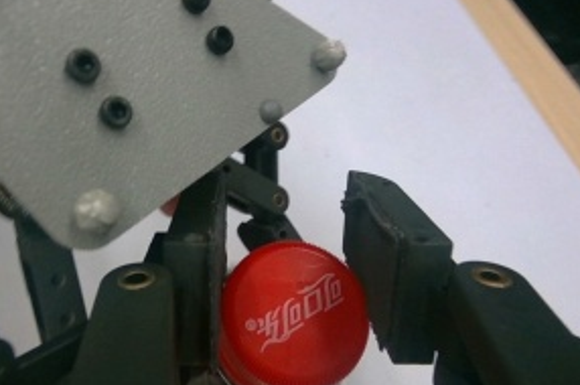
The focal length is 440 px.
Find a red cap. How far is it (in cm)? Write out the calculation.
Position in the image: (293, 311)
Opposite edges: (222, 321), (368, 321)
Apparent span = 368 - 222 = 146 px
True span ≈ 3.1 cm
Distance = focal length × true span / apparent span = 440 × 3.1 / 146 = 9.3 cm
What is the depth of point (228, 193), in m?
0.131
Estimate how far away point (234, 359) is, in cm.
9.1
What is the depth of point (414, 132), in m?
0.393
